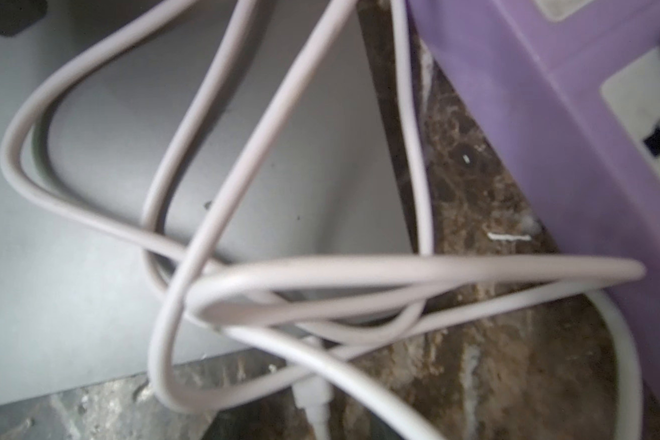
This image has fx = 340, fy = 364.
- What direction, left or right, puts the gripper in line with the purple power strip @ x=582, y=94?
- Hmm, right.
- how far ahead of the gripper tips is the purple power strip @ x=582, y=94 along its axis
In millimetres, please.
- Close to 15 millimetres.
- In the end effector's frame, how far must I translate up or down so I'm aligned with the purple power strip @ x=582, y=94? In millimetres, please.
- Move 78 millimetres up.
